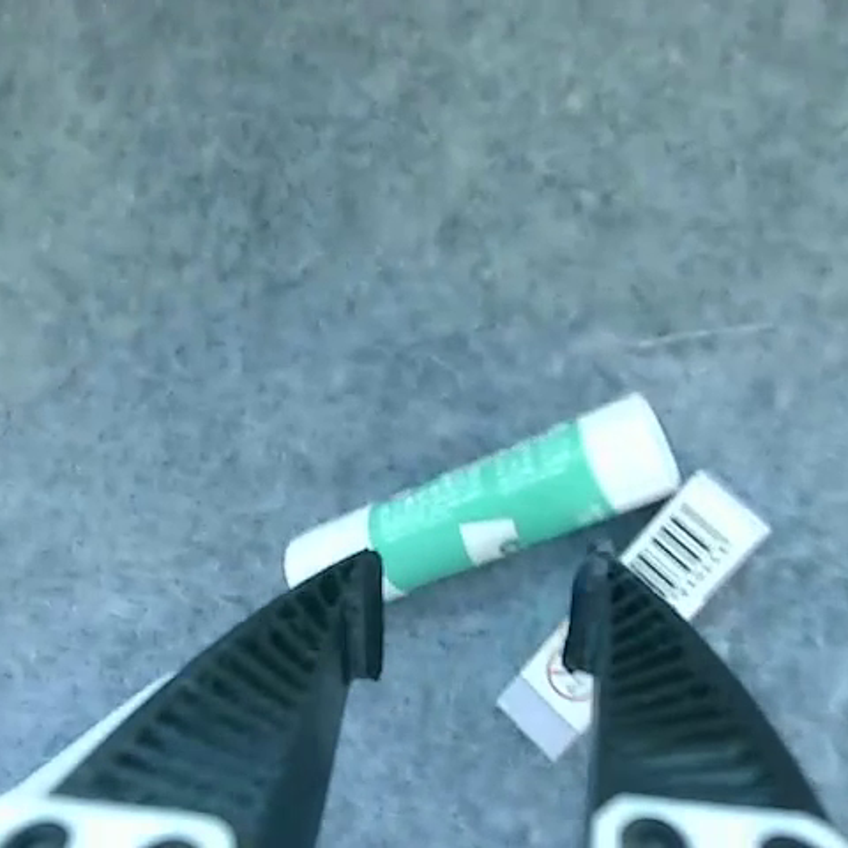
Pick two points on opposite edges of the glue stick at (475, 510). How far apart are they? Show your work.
Real size ≈ 1.9 cm
Opposite edges: (459, 468), (495, 558)
Size in pixels = √((495 - 459)² + (558 - 468)²) = 97 px
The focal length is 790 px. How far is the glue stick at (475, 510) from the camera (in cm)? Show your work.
Distance = focal length · real size / size in pixels = 790 · 1.9 / 97 = 15.5 cm
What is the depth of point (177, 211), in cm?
19.7
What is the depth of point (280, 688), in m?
0.097
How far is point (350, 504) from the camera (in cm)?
18.3
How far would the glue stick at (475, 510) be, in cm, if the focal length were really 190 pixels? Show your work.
Distance = focal length · real size / size in pixels = 190 · 1.9 / 97 = 3.7 cm
